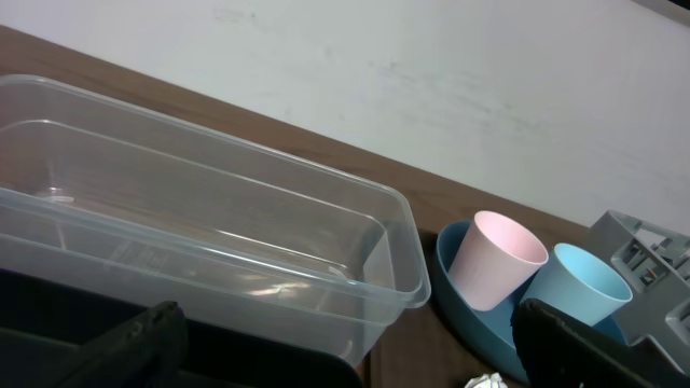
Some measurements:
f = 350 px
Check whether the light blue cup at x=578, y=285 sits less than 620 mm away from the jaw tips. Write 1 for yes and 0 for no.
1
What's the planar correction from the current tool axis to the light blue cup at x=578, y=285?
210 mm right; 141 mm down
